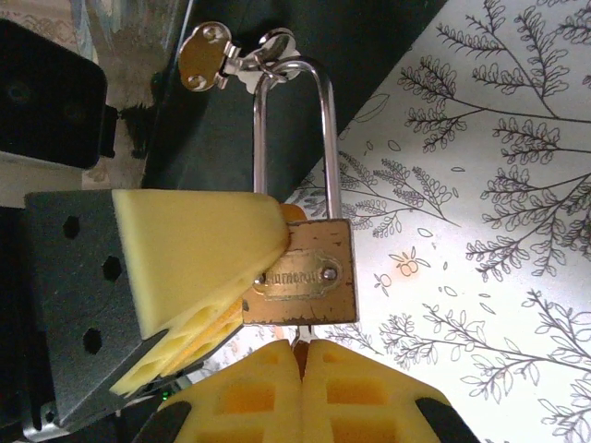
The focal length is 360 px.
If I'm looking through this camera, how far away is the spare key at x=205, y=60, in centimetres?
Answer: 10.3
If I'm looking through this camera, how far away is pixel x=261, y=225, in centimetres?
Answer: 8.4
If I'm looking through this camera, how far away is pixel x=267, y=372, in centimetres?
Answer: 7.3
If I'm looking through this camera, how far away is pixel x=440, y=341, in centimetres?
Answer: 14.0
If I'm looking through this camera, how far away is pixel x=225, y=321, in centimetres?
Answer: 9.7
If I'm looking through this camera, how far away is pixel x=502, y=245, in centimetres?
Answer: 11.7
